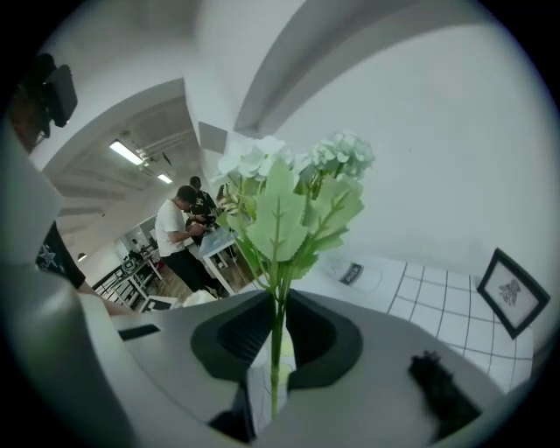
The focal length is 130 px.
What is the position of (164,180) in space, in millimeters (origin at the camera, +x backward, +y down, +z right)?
(-3810, -1644, -4355)

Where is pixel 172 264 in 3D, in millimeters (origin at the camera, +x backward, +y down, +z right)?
(-1164, 435, -1192)

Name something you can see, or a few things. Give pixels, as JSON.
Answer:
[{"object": "blooms", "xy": [268, 157]}]

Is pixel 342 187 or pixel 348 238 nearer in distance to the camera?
pixel 342 187

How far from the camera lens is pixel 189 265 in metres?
1.283

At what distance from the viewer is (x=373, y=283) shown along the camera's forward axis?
0.289 meters

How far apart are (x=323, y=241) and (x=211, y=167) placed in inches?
119.52

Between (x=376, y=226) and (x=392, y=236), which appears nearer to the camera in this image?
(x=392, y=236)

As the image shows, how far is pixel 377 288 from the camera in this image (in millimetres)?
272

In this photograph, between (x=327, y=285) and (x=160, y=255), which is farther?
(x=160, y=255)

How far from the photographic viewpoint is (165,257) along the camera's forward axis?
3.676 ft

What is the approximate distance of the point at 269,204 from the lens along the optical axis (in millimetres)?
95

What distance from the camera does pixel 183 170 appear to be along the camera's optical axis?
4.191 metres

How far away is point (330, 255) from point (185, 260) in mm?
1509

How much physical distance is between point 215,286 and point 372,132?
206.3 cm

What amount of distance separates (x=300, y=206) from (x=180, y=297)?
3.036 metres

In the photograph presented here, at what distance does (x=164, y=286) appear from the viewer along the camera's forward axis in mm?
2543

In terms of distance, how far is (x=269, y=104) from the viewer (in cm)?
55.3
